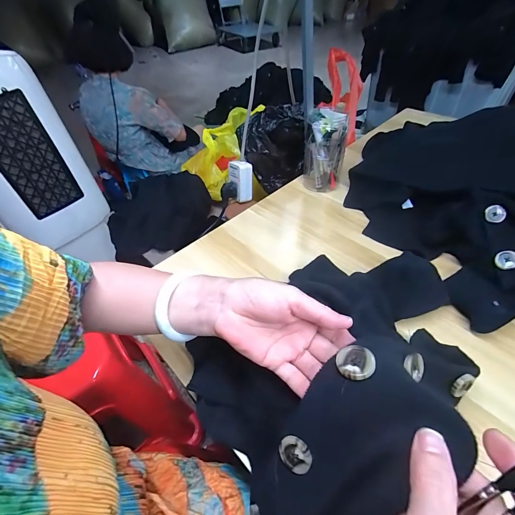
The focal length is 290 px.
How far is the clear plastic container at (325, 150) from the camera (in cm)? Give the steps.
Endpoints: (328, 107), (321, 192)
Physical span ≈ 18.2 cm
Span in pixels = √((328 - 321)² + (192 - 107)²) = 85 px
Distance = focal length × physical span / span in pixels = 290 × 18.2 / 85 = 62.1 cm
